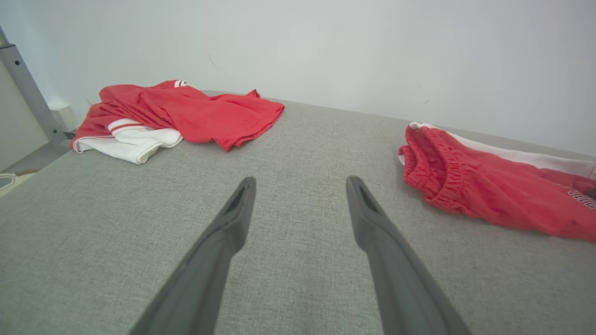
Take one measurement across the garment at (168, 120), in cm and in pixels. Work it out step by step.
Physical span ≈ 30.4 cm
Edge pixels: (78, 128), (282, 111)
Span in the image = √((282 - 78)² + (128 - 111)²) = 205 px
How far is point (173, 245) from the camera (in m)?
0.197
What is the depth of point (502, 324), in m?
0.171
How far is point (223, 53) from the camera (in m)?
0.594
